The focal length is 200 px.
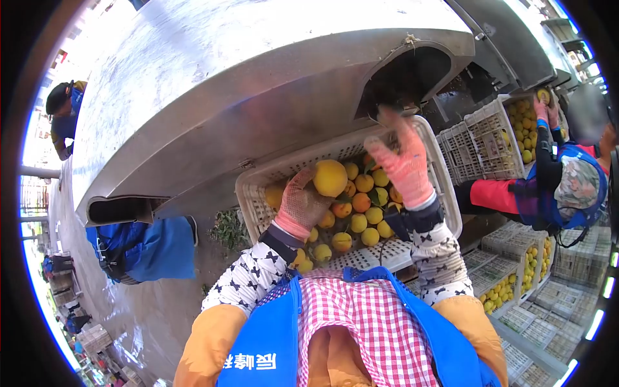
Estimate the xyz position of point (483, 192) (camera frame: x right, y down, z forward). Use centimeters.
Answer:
(74.2, -1.8, 69.9)

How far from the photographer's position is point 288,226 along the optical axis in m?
0.323

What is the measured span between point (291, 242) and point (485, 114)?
0.898m

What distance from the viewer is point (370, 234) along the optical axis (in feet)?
2.159

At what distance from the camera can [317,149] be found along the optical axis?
1.521 ft

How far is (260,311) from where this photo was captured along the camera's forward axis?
0.211m

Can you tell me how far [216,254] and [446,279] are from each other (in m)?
1.620

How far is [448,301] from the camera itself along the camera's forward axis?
21.9 centimetres

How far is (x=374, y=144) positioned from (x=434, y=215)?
145 mm

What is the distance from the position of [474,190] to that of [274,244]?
92.3 cm

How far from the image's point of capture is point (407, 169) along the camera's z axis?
0.263m

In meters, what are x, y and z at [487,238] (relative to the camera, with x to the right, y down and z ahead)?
(1.409, 0.355, 1.243)

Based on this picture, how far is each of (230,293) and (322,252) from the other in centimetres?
39.9

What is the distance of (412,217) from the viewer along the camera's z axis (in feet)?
0.996

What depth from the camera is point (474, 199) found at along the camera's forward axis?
0.752 meters

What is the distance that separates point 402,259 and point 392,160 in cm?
30.0

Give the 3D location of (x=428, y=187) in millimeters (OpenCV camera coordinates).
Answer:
(166, -15, 283)

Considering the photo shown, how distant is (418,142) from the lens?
10.28 inches
